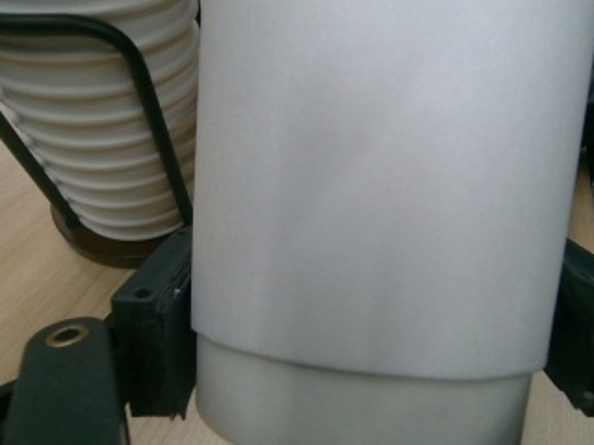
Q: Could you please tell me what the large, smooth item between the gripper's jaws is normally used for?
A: Holding drinks
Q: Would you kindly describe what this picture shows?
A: A gripper with black jaws is around a large whitish cup, with a stack of white ridged items in a dark wire holder behind it on a light wood-look surface.
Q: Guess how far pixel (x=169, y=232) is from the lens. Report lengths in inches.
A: Its depth is about 8.7 inches.
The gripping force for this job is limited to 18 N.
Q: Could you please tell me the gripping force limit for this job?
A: The gripping force limit is 18 N.
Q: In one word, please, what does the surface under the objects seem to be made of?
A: Wood
